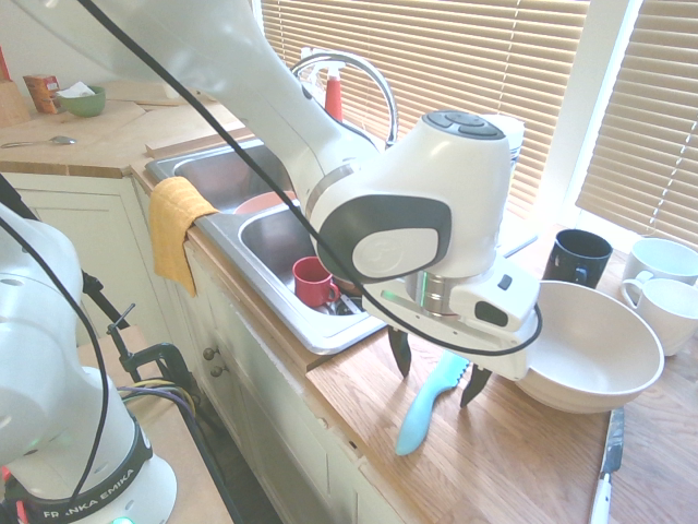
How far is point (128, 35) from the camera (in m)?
0.22
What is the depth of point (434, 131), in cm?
32.8
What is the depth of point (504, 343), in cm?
42.1
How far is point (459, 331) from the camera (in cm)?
45.0
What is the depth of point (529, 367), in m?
0.42
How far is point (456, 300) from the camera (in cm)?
40.1
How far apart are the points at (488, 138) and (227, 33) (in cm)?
19.4
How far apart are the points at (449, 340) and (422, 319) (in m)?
0.04
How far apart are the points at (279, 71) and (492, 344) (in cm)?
32.1
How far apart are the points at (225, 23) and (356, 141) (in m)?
0.17
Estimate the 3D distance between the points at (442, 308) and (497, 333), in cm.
5.6
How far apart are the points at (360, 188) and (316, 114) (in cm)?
10.8
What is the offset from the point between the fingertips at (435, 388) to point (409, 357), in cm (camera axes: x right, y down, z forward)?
-3.4, -3.9, 0.1
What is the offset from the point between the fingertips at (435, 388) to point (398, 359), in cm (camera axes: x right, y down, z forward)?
-4.8, -3.7, -0.3
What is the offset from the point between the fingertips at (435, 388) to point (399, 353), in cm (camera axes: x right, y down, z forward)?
-4.8, -4.7, -1.1
